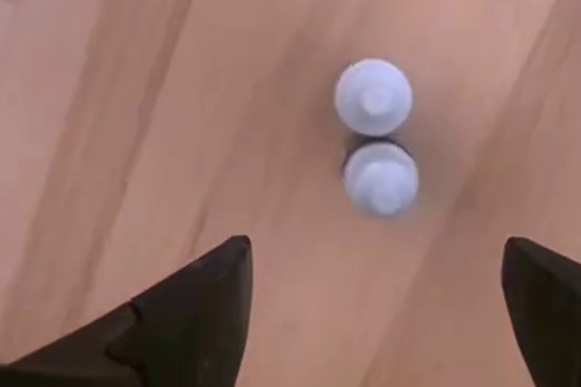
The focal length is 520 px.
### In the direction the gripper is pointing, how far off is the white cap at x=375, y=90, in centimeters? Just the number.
1.9

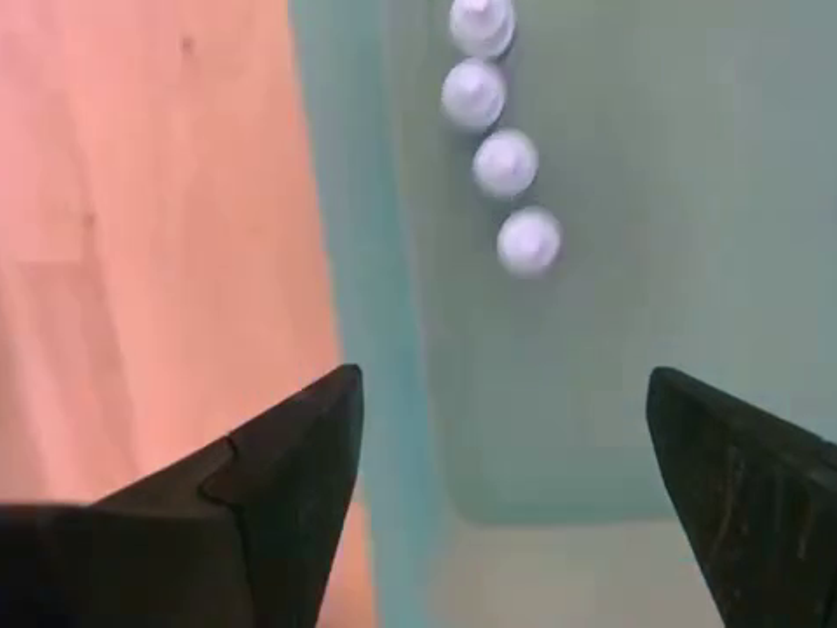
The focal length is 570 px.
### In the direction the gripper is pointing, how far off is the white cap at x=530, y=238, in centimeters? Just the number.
5.9

